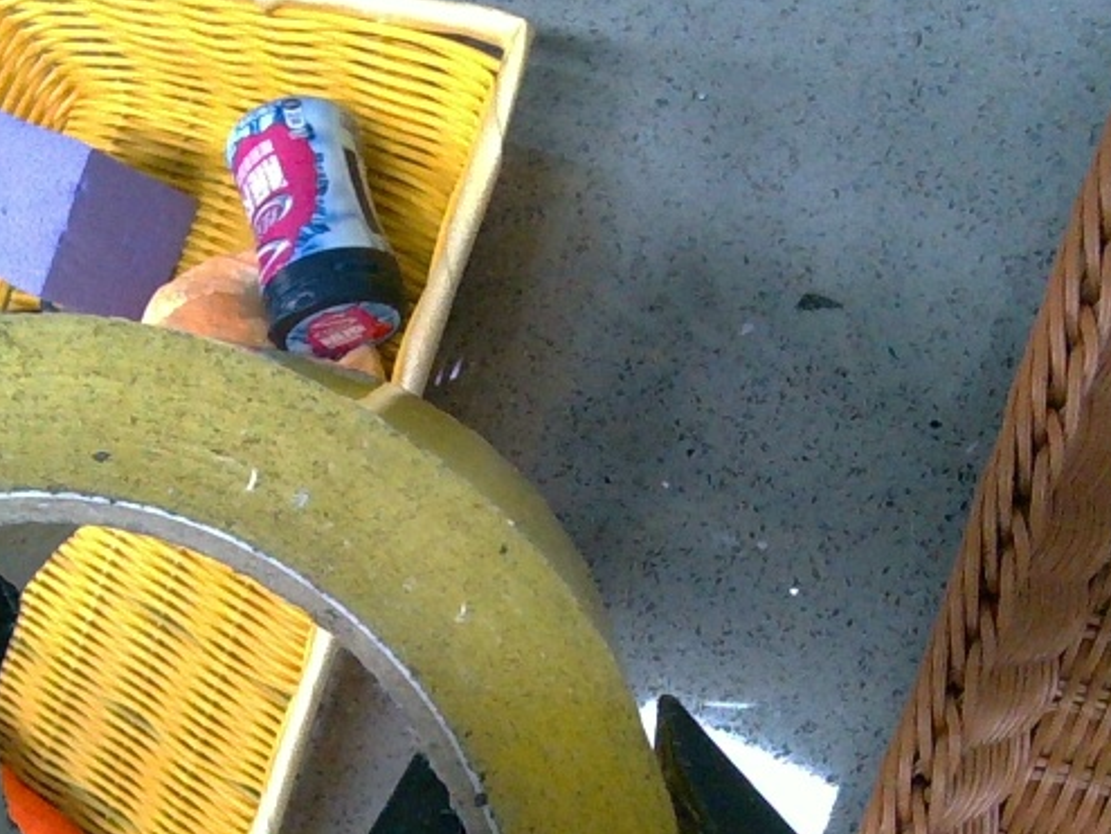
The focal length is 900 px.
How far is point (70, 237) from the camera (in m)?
0.32
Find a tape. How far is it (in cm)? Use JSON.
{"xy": [383, 520], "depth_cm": 7.4}
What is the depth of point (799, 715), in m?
0.28
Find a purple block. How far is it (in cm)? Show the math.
Position in the image: (59, 219)
Opposite edges: (33, 292), (96, 151)
Size in pixels = sqrt((96 - 33)^2 + (292 - 151)^2) = 154 px
Real size ≈ 5.6 cm
Distance from the camera = focal length * real size / size in pixels = 900 * 5.6 / 154 = 32.7 cm
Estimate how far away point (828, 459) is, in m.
0.27
